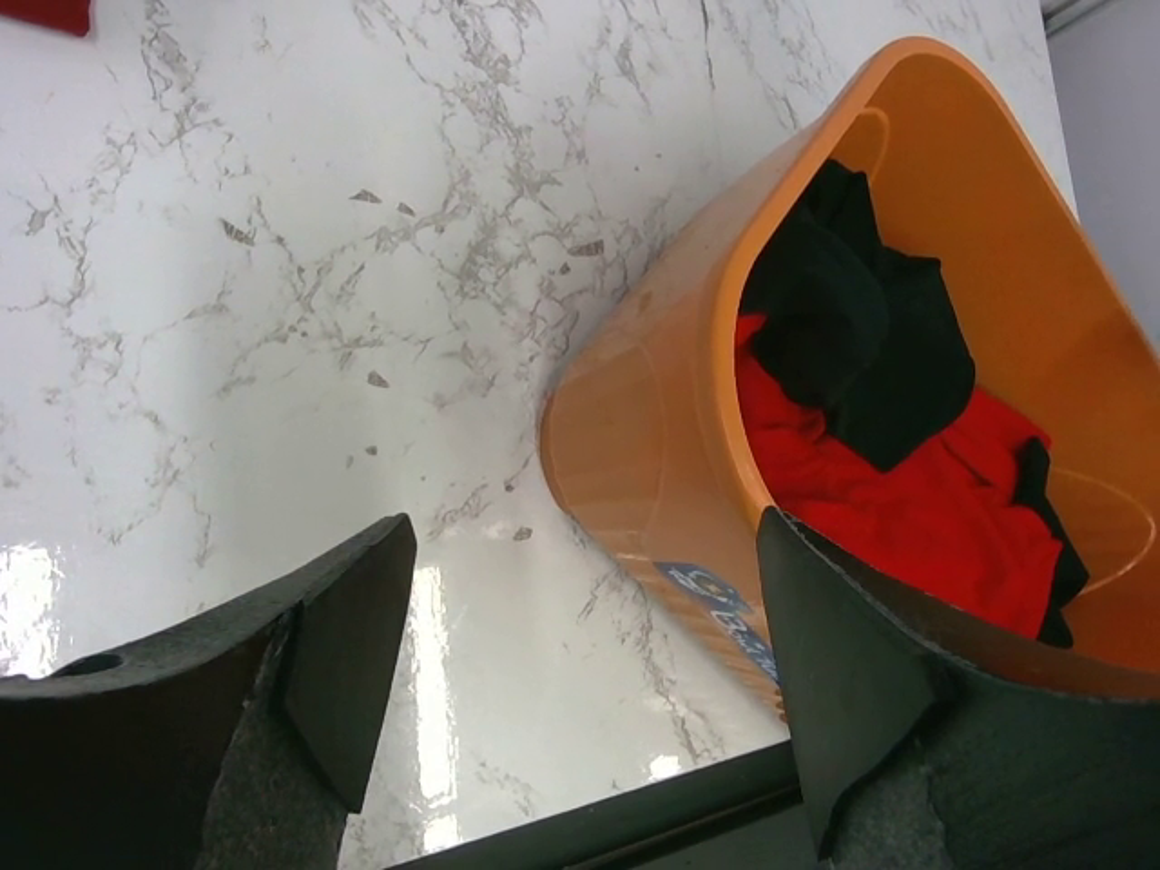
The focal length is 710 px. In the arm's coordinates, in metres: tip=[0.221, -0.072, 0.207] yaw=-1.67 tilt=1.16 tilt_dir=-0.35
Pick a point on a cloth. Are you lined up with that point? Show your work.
Cloth: at (860, 336)
Spot straight below the gripper: (364, 560)
Gap right in the image ≈ 0.158 m
Gap up in the image ≈ 0.088 m
Image right, in the arm's axes = (cos(yaw), sin(yaw)) = (cos(-1.67), sin(-1.67)) = (-0.099, -0.995)
Image up, in the arm's axes = (-sin(yaw), cos(yaw)) = (0.995, -0.099)
Move = gap right · image right + gap up · image up = 0.158 · (-0.099, -0.995) + 0.088 · (0.995, -0.099) = (0.072, -0.166) m
Goal = tip + move = (0.221, -0.072) + (0.072, -0.166) = (0.293, -0.238) m
Distance to move = √(0.072² + (-0.166)²) = 0.181 m
Lined up (within 0.02 m)? 0.181 ≥ 0.02, so no
